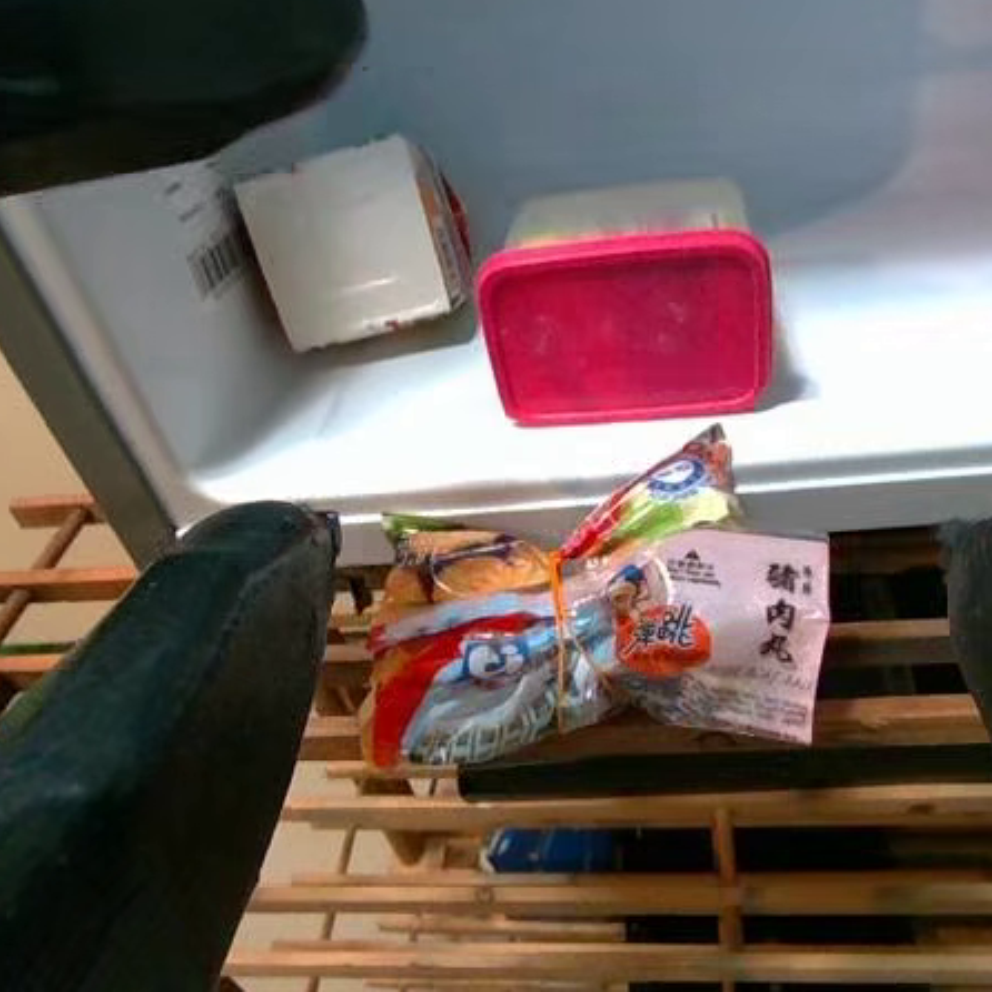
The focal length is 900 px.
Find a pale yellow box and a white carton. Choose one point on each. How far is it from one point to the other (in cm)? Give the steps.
Pale yellow box: pixel (623, 207), depth ≈ 31.2 cm
White carton: pixel (354, 236), depth ≈ 33.4 cm
Gap in the image plane ≈ 9.9 cm
Depth gap = 33.4 - 31.2 = 2.2 cm
Straight-line distance = √(gap in the image plane² + depth gap²) = √(9.9² + 2.2²) = 10.1 cm
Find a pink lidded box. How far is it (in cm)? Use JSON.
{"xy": [628, 325], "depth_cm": 29.0}
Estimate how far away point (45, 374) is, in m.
0.27
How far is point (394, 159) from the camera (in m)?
0.33
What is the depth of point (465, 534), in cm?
28.1
